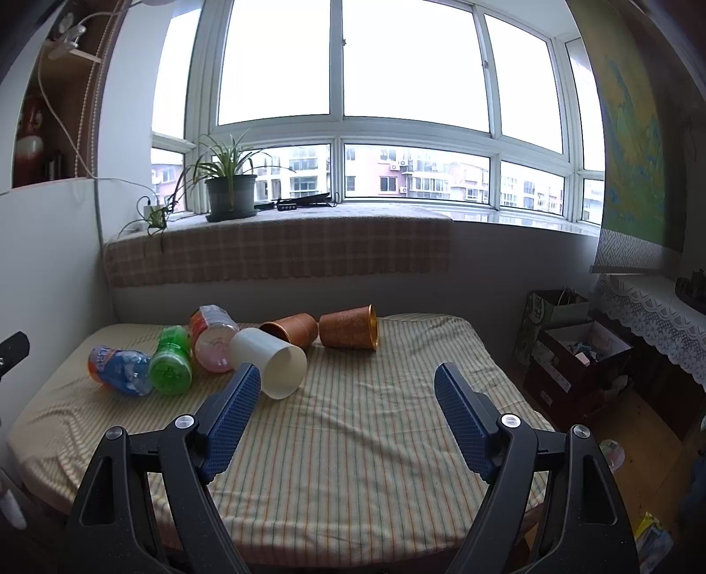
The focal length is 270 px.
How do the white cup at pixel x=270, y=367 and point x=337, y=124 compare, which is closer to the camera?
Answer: The white cup at pixel x=270, y=367
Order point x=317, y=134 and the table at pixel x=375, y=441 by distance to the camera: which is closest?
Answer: The table at pixel x=375, y=441
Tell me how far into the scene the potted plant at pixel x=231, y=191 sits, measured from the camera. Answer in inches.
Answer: Approx. 24 inches
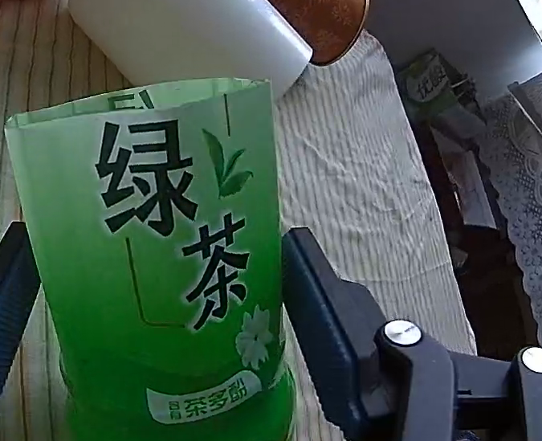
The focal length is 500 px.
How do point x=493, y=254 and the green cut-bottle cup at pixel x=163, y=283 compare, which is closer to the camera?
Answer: The green cut-bottle cup at pixel x=163, y=283
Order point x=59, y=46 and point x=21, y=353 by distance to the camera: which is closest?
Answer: Point x=21, y=353
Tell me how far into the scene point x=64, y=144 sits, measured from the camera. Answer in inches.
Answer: Approx. 3 inches
